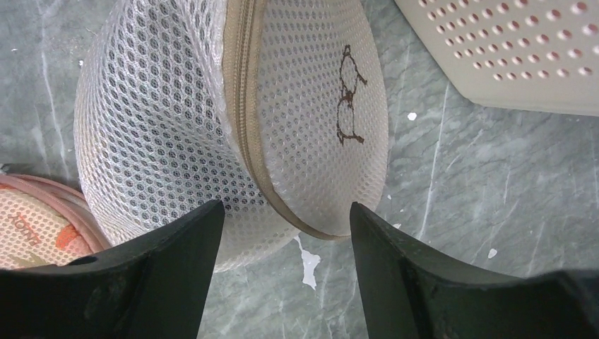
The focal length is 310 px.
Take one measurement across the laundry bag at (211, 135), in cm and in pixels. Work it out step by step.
Actual span ≈ 18.6 cm
Edge pixels: (75, 135), (387, 135)
Span in pixels = 387 - 75 = 312 px
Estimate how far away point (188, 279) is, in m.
0.10
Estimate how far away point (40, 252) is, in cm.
18.7
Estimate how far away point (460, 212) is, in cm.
27.3
